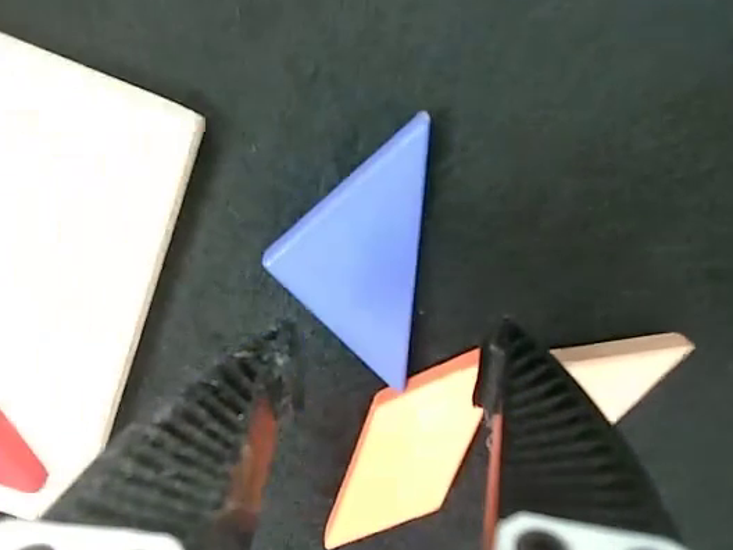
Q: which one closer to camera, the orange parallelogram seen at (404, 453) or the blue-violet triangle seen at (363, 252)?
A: The nearer one is the blue-violet triangle.
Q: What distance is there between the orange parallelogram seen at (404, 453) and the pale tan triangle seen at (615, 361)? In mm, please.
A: ~57 mm
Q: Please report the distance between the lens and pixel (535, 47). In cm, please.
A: Approximately 13.2 cm.
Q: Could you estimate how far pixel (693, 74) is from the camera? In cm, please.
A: Pixel (693, 74) sits about 13.5 cm away.
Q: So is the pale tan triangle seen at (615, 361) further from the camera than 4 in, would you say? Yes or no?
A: Yes
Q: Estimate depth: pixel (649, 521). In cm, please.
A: Its depth is about 8.3 cm.
